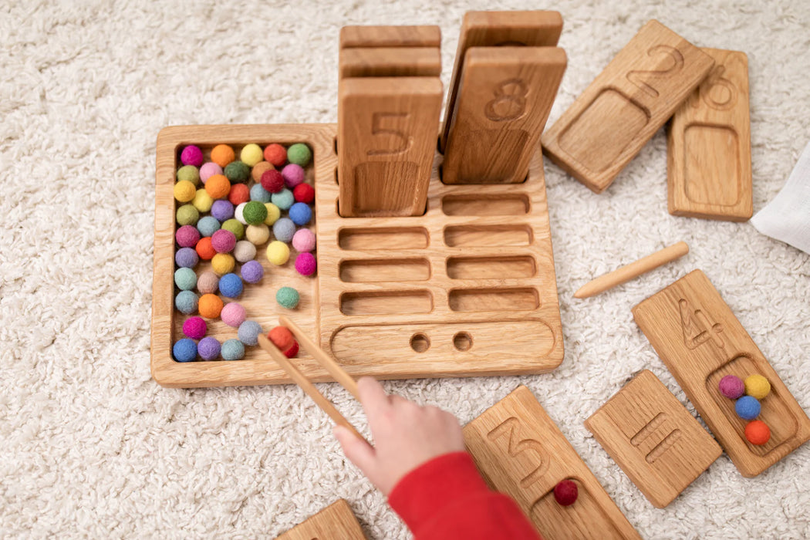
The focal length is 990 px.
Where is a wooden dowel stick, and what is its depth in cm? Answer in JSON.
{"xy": [632, 271], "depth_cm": 81.7}
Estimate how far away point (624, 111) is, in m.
0.844
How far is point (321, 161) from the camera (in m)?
0.816
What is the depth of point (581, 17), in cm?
90.0
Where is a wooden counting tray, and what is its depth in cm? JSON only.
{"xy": [385, 276], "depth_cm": 80.3}
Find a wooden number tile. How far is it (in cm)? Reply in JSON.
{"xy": [626, 104], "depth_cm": 84.7}
